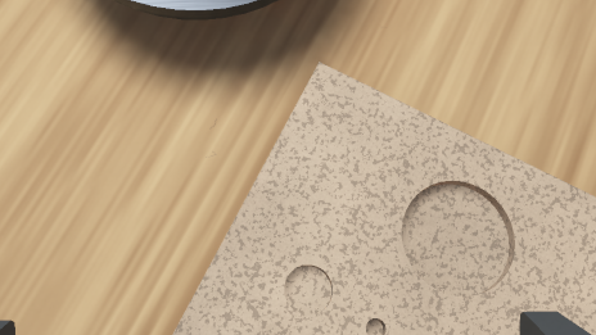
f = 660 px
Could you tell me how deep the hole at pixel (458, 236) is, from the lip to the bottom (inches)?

0.2 inches

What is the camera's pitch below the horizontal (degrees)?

74°

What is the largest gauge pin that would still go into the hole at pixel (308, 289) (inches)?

0.6 inches

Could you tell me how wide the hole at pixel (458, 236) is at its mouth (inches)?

1.4 inches

